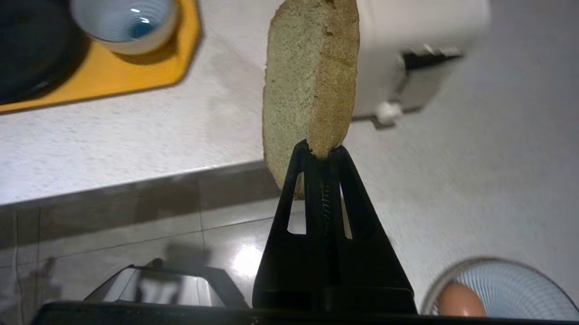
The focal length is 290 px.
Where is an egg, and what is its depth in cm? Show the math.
Pixel: (459, 299)
Endpoints: (438, 297), (480, 299)
Span in the image = √((480 - 438)² + (299 - 297)²) = 42 px
Actual span ≈ 3.9 cm
Depth = focal length × actual span / span in the image = 290 × 3.9 / 42 = 26.9 cm
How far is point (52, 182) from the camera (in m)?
0.35
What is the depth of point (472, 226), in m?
0.35
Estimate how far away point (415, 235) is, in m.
0.34
